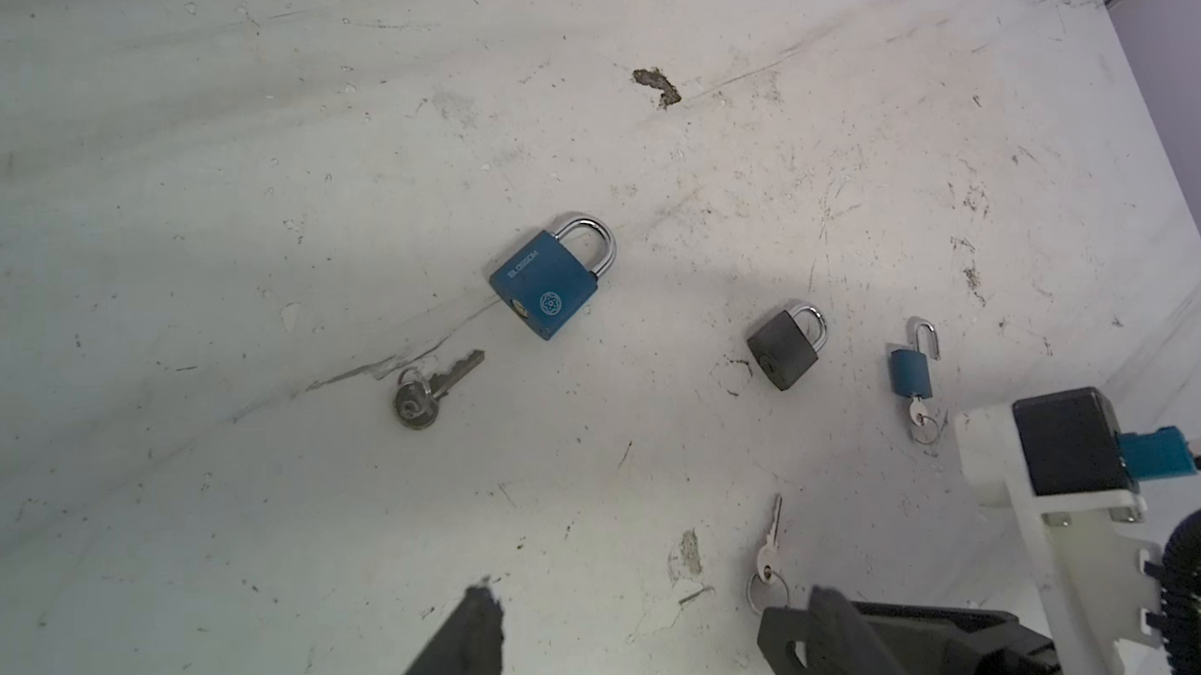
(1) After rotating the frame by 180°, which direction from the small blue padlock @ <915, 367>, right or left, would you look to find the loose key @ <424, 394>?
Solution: right
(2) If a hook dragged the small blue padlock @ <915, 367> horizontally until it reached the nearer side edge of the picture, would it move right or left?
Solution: right
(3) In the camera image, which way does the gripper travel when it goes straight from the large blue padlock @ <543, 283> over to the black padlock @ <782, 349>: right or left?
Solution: right
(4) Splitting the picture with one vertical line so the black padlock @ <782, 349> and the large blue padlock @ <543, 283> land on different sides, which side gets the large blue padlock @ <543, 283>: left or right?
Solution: left
